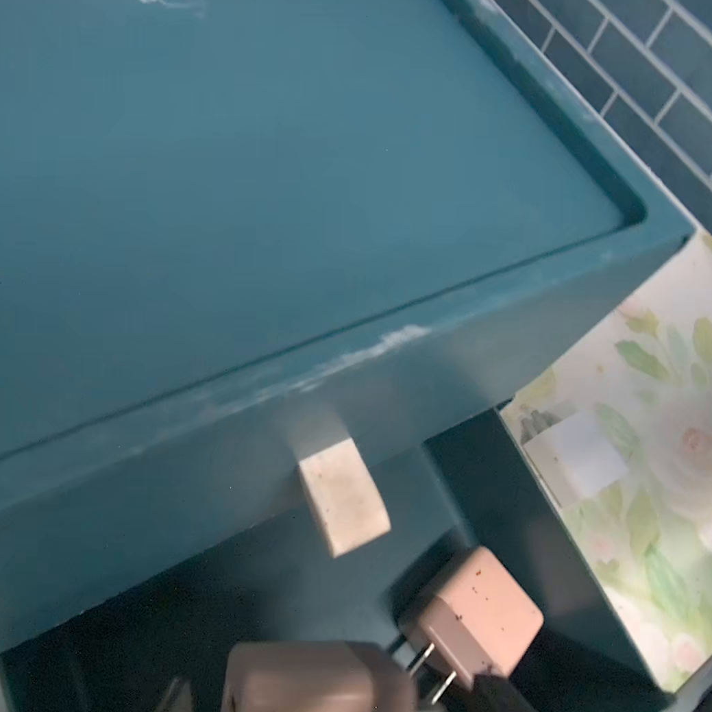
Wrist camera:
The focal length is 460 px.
Input: If I wanted my jaws lined up with the white plug, how far would I slide sideways, in inches?
Output: Right 7.1 in
Input: how far from the white tab handle are the gripper tips right now
Report lengths in inches.
Output: Roughly 1.4 in
Input: The white plug — how far ahead of the fingertips along the approach axis, in inches?
Output: Roughly 8.4 in
